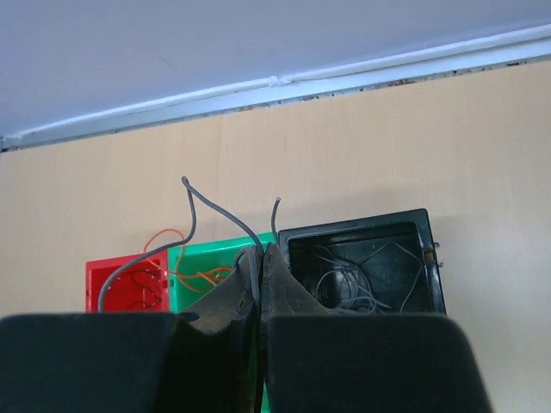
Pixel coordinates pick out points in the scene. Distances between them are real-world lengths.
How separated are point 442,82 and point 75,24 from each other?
1.198 ft

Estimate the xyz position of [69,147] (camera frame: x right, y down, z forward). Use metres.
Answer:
(-0.346, -0.102, 0.561)

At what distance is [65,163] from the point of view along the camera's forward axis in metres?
0.56

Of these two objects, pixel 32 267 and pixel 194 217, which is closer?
pixel 194 217

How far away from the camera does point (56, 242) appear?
1.761 ft

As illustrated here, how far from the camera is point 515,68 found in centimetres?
30.8

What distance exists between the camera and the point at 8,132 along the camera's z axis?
0.65m

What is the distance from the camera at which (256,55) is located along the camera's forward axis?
1.216 ft

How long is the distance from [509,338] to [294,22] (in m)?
0.33

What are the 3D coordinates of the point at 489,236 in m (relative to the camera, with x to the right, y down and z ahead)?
(0.186, 0.024, 0.295)

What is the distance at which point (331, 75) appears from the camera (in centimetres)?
38.1

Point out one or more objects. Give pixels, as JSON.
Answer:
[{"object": "thin grey wire", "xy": [194, 214]}]

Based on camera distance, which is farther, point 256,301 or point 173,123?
point 173,123

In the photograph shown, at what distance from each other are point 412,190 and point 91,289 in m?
0.36

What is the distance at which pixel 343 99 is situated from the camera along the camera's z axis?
372 mm

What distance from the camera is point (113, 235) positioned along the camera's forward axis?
1.594ft

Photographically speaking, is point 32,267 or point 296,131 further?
point 32,267

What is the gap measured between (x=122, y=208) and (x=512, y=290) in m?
0.47
